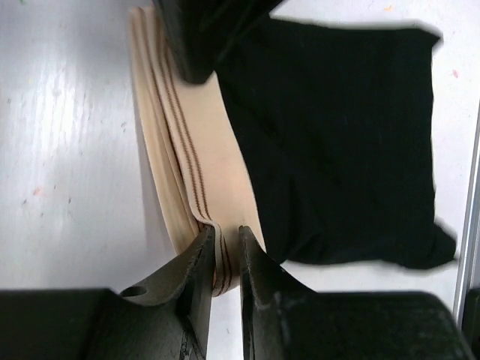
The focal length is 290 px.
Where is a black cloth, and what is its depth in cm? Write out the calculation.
Location: (328, 105)
Edges: (325, 27), (343, 262)
Apparent size = sqrt((343 - 325)^2 + (262 - 27)^2) = 236 px
True size: about 16.6 cm
Distance from the camera = focal length * true size / apparent size = 290 * 16.6 / 236 = 20.4 cm
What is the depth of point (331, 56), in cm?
18.9
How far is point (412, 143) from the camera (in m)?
0.24
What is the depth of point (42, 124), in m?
0.13
